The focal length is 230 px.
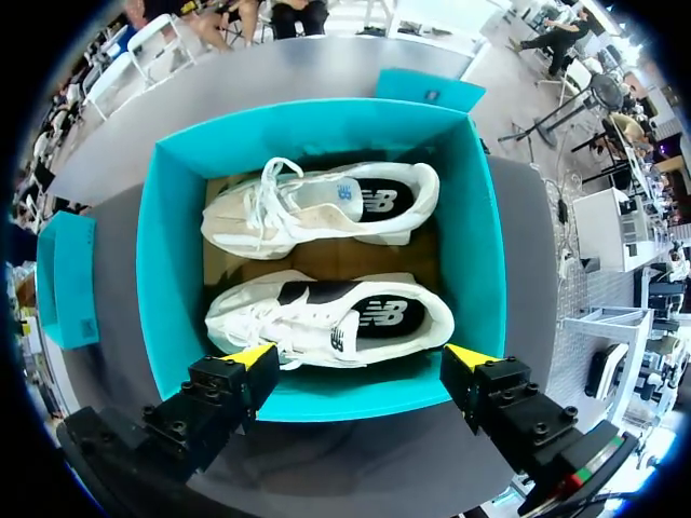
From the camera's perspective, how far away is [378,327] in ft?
0.854

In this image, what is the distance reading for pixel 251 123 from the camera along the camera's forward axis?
18.6 centimetres

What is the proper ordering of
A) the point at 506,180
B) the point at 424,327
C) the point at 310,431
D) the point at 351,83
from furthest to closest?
the point at 351,83 → the point at 506,180 → the point at 310,431 → the point at 424,327

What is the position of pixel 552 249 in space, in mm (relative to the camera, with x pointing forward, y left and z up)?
(364, -417, 34)

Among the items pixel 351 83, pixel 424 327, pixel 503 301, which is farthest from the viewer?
pixel 351 83

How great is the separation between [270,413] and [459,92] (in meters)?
1.009

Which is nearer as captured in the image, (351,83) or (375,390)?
(375,390)

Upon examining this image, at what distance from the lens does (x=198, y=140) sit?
7.19 inches

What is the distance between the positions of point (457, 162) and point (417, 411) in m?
0.377

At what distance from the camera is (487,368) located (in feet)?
0.235

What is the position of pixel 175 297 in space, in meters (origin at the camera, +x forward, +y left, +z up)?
(0.209, 0.227, -0.039)

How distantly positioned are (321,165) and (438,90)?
2.223ft

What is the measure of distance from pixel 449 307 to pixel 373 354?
13.9 cm

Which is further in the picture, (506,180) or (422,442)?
(506,180)

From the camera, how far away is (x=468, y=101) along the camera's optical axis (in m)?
0.660

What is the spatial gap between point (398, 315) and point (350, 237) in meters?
0.123

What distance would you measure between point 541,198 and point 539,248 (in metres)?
0.120

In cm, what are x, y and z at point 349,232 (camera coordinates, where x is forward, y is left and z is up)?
(21.3, 1.1, 3.1)

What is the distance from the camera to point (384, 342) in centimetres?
24.4

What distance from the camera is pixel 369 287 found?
0.220 m

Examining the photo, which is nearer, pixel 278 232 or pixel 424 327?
pixel 278 232

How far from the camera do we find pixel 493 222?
191 millimetres

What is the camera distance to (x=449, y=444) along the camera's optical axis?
318 mm
